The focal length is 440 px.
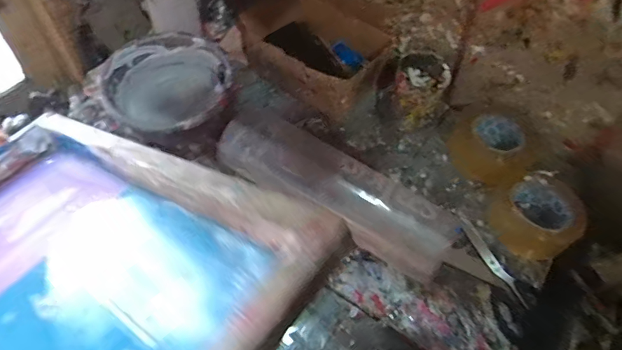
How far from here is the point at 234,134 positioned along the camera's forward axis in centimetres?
62.1

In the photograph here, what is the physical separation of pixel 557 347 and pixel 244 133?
1.865 ft

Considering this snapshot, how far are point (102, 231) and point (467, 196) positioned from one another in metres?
0.502

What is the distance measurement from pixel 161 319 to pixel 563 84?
623 millimetres

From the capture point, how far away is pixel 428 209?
24.33 inches

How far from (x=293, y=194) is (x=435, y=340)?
0.845ft

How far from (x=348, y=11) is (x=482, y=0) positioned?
9.01 inches

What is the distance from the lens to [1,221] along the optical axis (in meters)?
0.531

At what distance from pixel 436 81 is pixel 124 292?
0.543 m

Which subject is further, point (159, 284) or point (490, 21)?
point (490, 21)

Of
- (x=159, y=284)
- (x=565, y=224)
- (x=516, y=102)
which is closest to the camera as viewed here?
(x=159, y=284)

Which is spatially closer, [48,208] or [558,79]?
[48,208]

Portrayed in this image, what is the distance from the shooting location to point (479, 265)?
0.603 m

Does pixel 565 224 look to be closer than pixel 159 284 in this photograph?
No

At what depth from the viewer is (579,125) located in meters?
0.665

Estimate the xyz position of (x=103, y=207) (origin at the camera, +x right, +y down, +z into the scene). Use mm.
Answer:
(-228, 35, 486)

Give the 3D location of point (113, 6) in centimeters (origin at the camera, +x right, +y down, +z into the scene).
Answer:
(-39.3, -33.4, 87.7)

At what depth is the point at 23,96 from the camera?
2.915 ft

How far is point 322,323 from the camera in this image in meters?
0.564

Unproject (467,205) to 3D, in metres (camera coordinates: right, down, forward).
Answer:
(0.236, 0.046, 0.665)

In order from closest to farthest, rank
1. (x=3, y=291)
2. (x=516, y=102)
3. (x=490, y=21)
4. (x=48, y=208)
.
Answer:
(x=3, y=291), (x=48, y=208), (x=490, y=21), (x=516, y=102)

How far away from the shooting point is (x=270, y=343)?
1.806ft

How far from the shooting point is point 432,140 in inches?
29.09
